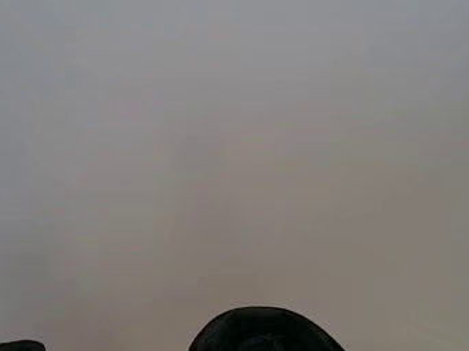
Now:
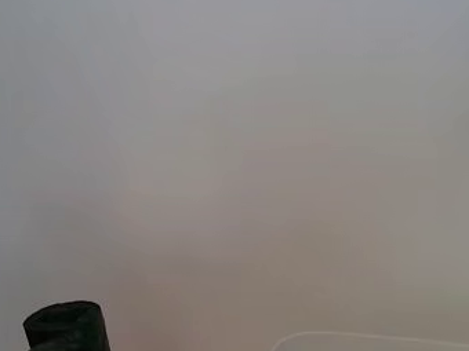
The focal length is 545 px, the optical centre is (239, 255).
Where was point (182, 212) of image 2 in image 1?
[125, 250]
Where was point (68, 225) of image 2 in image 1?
[13, 261]
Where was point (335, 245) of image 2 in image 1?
[270, 281]
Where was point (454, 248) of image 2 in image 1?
[377, 284]
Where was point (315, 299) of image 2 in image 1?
hidden
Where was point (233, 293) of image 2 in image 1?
[175, 327]
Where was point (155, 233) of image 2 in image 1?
[99, 269]
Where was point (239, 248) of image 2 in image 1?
[180, 284]
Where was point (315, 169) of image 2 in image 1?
[249, 212]
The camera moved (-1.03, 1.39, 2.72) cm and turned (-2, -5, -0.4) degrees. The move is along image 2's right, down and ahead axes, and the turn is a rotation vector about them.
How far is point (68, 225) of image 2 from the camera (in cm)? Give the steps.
Match in image 1: (13, 261)
Lens distortion: small
Corrected for the turn = (13, 261) rotated by (2, 5, 0.4) degrees = (67, 241)
Disparity in y = 241 - 225 = 16 px
Pixels from centre = 241 - 255 = -14 px
Depth = (focal length × move down - pixels from centre × move ahead) / disparity = (545 × 1.39 - (-14) × 2.72) / 16 = (757.55 - (-38.08)) / 16 = 795.63 / 16 = 49.7 cm
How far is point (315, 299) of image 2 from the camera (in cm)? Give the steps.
Match in image 1: hidden, so can't triangulate
Depth by eye ≈ 44.9 cm
